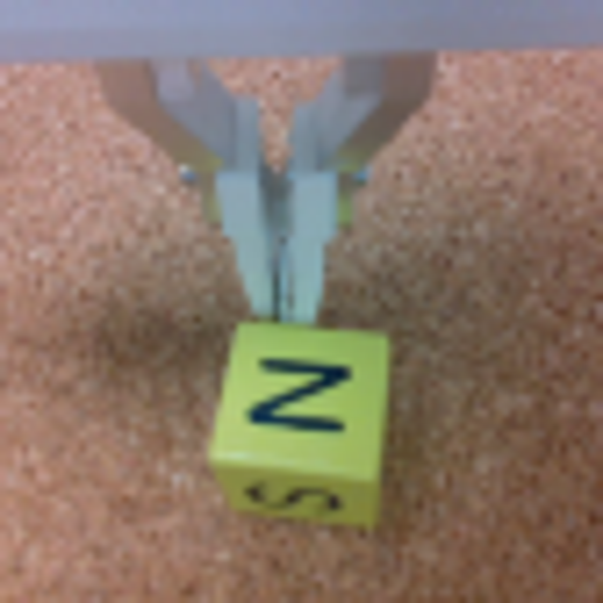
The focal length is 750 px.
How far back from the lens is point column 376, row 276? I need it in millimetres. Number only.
215

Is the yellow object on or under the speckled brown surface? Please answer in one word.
On

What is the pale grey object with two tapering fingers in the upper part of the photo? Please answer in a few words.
A gripper

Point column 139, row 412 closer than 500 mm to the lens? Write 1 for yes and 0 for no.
1

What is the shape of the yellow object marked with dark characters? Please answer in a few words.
A cube

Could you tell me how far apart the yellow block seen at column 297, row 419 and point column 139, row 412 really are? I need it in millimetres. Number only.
63

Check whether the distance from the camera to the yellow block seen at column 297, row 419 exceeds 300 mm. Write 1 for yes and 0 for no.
0

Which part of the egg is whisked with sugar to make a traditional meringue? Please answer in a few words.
The egg white

